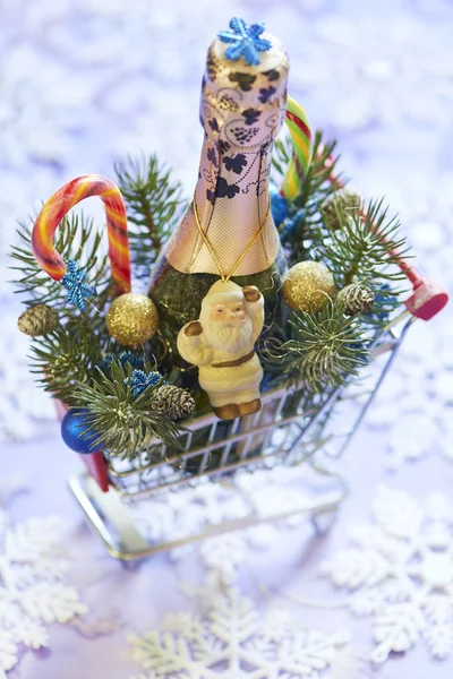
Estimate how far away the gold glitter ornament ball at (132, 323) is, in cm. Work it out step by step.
Edge pixels: (132, 293), (132, 348)
Actual size ≈ 3.9 cm
Apparent size = 348 − 293 = 55 px
Focal length ≈ 820 px
Depth = focal length × actual size ÷ apparent size = 820 × 3.9 ÷ 55 = 58.1 cm
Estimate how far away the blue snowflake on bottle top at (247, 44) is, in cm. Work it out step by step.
Edge pixels: (218, 34), (270, 48)
Actual size ≈ 3.2 cm
Apparent size = √((270 − 218)² + (48 − 34)²) = 54 px
Depth = focal length × actual size ÷ apparent size = 820 × 3.2 ÷ 54 = 48.6 cm
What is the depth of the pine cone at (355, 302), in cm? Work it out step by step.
Edge pixels: (336, 300), (374, 300)
Actual size ≈ 2.6 cm
Apparent size = 374 − 336 = 38 px
Depth = focal length × actual size ÷ apparent size = 820 × 2.6 ÷ 38 = 56.1 cm
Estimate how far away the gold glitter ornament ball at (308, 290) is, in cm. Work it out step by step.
Edge pixels: (282, 286), (335, 286)
Actual size ≈ 3.7 cm
Apparent size = 335 − 282 = 53 px
Depth = focal length × actual size ÷ apparent size = 820 × 3.7 ÷ 53 = 57.2 cm
